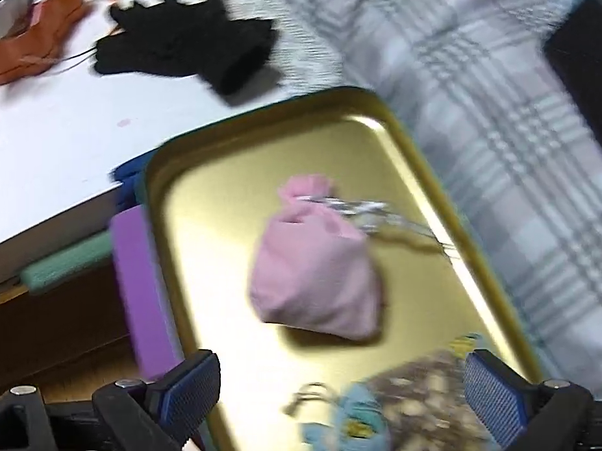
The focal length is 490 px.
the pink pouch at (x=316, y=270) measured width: 7.9 centimetres.
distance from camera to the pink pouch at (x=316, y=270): 27.3 centimetres.
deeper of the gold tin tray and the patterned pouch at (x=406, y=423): The gold tin tray.
